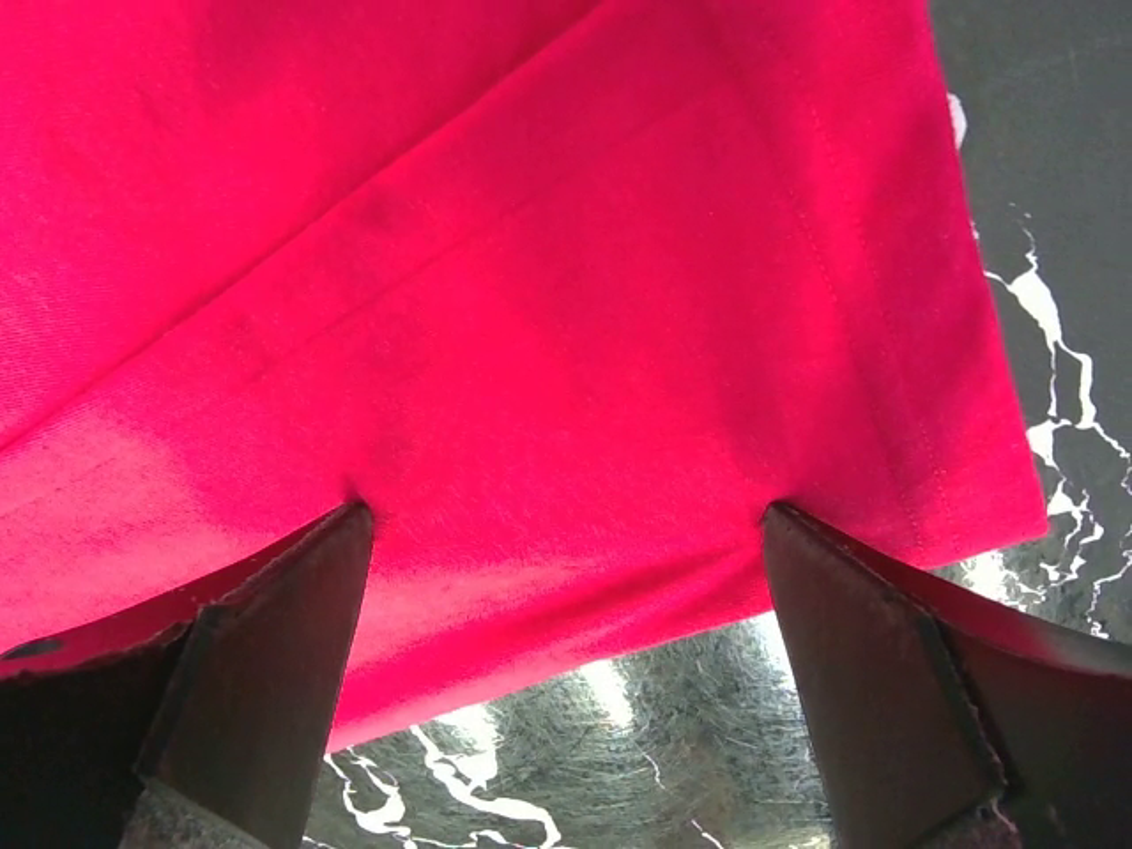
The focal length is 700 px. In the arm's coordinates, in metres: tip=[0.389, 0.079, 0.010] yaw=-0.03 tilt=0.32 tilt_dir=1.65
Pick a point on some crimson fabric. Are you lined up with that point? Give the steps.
Crimson fabric: at (575, 282)
Spot straight below the gripper: (564, 522)
Offset right in the image ≈ 0.002 m
Offset up in the image ≈ 0.053 m
Image right, in the arm's axes = (cos(yaw), sin(yaw)) = (cos(-0.03), sin(-0.03)) = (1.000, -0.030)
Image up, in the arm's axes = (-sin(yaw), cos(yaw)) = (0.030, 1.000)
Move = offset right × image right + offset up × image up = 0.002 × (1.000, -0.030) + 0.053 × (0.030, 1.000) = (0.004, 0.053) m
Goal = tip + move = (0.389, 0.079) + (0.004, 0.053) = (0.393, 0.132) m
Length of the move = √(0.004² + 0.053²) = 0.053 m
Lined up (within 0.02 m)? 0.053 ≥ 0.02, so no
